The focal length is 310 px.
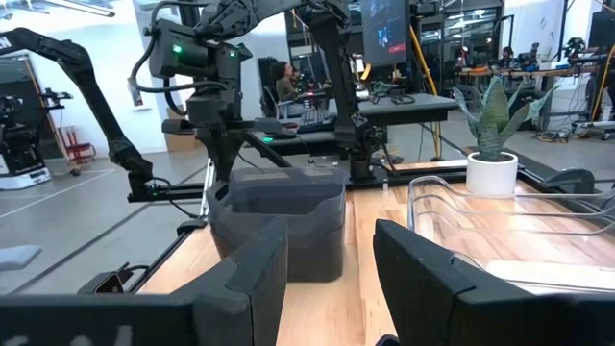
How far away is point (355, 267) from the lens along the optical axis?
47.4 centimetres

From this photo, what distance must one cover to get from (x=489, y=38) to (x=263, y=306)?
572.9cm

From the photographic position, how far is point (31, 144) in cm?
446.2

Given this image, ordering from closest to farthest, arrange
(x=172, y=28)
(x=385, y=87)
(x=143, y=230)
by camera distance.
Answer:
(x=172, y=28)
(x=385, y=87)
(x=143, y=230)

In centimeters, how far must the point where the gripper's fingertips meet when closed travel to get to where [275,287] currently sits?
3.7

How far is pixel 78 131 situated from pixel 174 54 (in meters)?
5.679

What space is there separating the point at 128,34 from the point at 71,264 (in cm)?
379.2

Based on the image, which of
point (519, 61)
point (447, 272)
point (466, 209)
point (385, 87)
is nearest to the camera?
point (447, 272)

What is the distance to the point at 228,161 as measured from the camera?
0.490 m

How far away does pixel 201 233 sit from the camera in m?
0.634

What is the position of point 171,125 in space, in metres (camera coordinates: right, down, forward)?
(-0.210, -0.079, 0.487)

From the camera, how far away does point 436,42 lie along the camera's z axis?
4.607 meters

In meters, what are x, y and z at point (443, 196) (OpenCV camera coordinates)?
(0.308, 0.046, 0.687)

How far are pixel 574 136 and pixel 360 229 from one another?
186.40 inches

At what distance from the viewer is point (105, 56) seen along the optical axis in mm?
4684

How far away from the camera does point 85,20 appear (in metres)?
4.527

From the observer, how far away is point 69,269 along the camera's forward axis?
7.621ft

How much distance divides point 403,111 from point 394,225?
1086 millimetres

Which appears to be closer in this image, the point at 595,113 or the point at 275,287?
the point at 275,287

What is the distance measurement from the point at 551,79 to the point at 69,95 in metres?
6.821

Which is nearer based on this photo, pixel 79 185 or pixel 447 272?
pixel 447 272

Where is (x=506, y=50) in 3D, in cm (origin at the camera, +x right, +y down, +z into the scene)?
(301.3, -186.6, 458.6)

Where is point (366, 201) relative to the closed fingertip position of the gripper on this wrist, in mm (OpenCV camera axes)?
(128, 39, 592)

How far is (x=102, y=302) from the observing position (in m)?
0.034

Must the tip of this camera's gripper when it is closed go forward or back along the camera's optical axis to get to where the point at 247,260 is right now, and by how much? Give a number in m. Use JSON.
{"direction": "back", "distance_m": 0.038}

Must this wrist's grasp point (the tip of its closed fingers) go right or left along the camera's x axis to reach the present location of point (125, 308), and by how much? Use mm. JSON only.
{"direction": "left", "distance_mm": 30}

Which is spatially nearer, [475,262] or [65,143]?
[475,262]
